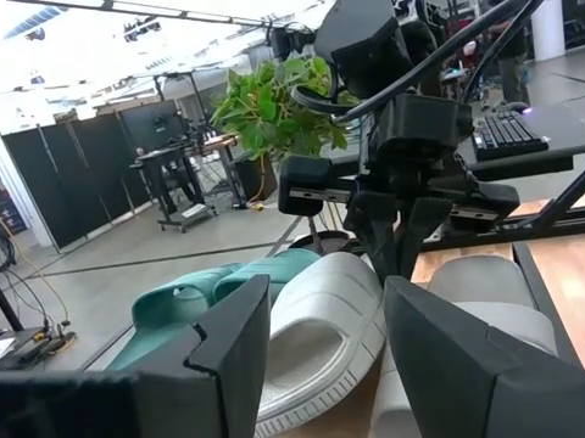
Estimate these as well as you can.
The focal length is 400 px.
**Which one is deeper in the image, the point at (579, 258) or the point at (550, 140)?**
the point at (550, 140)

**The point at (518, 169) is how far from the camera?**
approximately 107.5 cm

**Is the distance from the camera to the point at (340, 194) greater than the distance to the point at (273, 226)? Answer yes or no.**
no

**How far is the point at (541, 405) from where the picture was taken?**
approximately 4.9 cm

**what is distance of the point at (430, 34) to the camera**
approximately 32.1 cm

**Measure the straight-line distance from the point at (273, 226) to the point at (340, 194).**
approximately 310.6 cm

